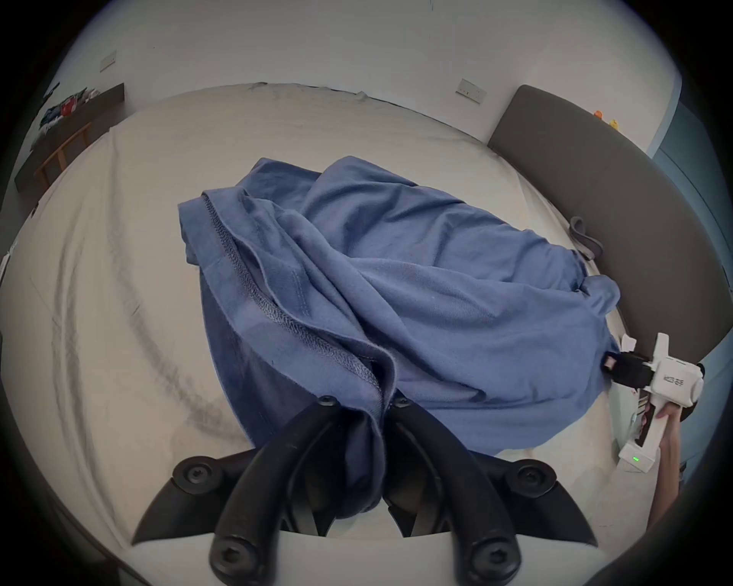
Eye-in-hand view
### When you look at this photo, can you tell me which of the two, the spot at pixel [208, 316] or the spot at pixel [403, 284], is positioned farther away from the camera that took it?
the spot at pixel [403, 284]

### camera to the spot at pixel [209, 428] distance pls
0.08 metres

### How far is it from the spot at pixel [246, 356] over to the spot at pixel [403, 284]?
0.12 metres

### Give me the range from the camera to the spot at pixel [380, 334].
0.13 metres

### What's the depth to the spot at pixel [432, 221]?
0.22 metres

### Can you tell if the spot at pixel [296, 200] is more than 0.31 metres away from the camera?
no

### is the spot at pixel [246, 356] closer than 0.18 metres to the camera
yes

